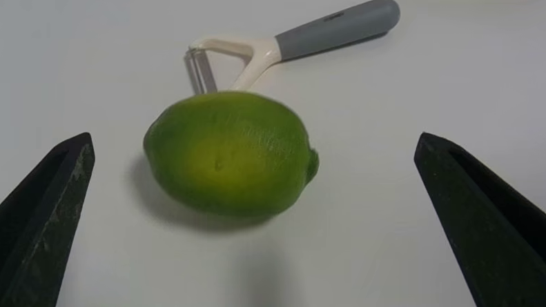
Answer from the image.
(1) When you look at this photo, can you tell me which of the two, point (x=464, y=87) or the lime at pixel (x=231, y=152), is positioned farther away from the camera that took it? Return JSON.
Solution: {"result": "point (x=464, y=87)"}
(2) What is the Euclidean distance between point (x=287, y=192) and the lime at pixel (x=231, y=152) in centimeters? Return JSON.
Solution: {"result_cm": 3.3}
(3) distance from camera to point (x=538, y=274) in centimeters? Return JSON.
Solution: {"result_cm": 8.2}
